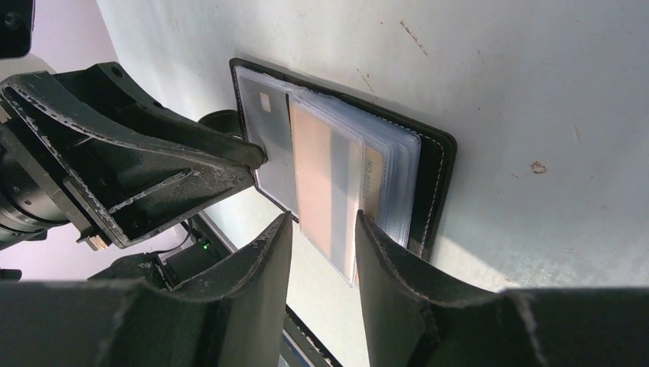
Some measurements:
[request] How far should you strafe to line up with the black card holder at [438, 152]? Reply in plain English.
[reply] The left/right gap between the gripper fingers and the black card holder measures 41 mm right.
